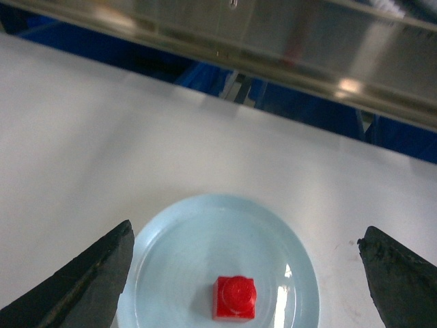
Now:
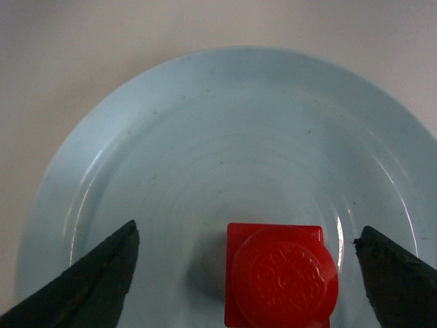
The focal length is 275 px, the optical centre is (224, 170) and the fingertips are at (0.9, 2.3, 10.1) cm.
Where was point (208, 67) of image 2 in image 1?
[205, 201]
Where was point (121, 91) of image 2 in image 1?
[163, 211]
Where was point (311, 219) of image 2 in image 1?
[251, 277]
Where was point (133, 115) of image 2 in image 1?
[166, 222]
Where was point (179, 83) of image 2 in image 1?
[190, 207]
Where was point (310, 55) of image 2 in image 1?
[253, 200]
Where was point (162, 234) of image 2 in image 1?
[180, 284]
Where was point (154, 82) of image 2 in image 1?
[178, 207]
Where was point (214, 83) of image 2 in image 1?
[207, 208]
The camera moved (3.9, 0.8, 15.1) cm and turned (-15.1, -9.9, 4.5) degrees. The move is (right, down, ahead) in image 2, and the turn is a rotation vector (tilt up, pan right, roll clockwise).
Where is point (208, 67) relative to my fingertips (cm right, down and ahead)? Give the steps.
Match in image 1: (205, 201)
Lens distortion: small
With the camera's turn undone = (205, 201) rotated by (15.1, 9.9, -4.5) degrees = (253, 127)
Parallax in y = 127 - 67 = 60 px
Pixels from centre = 127 - 170 = -43 px
Depth = (focal length × move down - pixels from centre × move ahead) / parallax = (275 × 0.8 - (-43) × 15.1) / 60 = (220 - (-649.3)) / 60 = 869.3 / 60 = 14.5 cm
Right of the camera = (x - centre x) × depth / focal length = (208 - 224) × 14.5 / 275 = -0.8 cm
Down from the camera = (y - centre y) × depth / focal length = (67 - 170) × 14.5 / 275 = -5.4 cm
Offset = (right, down, depth) - fingertips = (-0.8, -5.4, 14.5) - (0.9, 2.3, 10.1) = (-1.7, -7.7, 4.4) cm
If I closed now, would that point be between the fingertips? no
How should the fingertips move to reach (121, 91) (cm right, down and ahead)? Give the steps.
Match in image 1: (163, 211)
Lens distortion: small
With the camera's turn undone = (163, 211) rotated by (15.1, 9.9, -4.5) degrees = (212, 141)
Parallax in x = 212 - 121 = 91 px
Pixels from centre = 212 - 224 = -12 px
Depth = (focal length × move right - pixels from centre × move ahead) / parallax = (275 × 3.9 - (-12) × 15.1) / 91 = (1072.5 - (-181.2)) / 91 = 1253.7 / 91 = 13.8 cm
Right of the camera = (x - centre x) × depth / focal length = (121 - 224) × 13.8 / 275 = -5.2 cm
Down from the camera = (y - centre y) × depth / focal length = (91 - 170) × 13.8 / 275 = -4.0 cm
Offset = (right, down, depth) - fingertips = (-5.2, -4.0, 13.8) - (0.9, 2.3, 10.1) = (-6.1, -6.3, 3.7) cm
If I closed now, would that point be between the fingertips? no
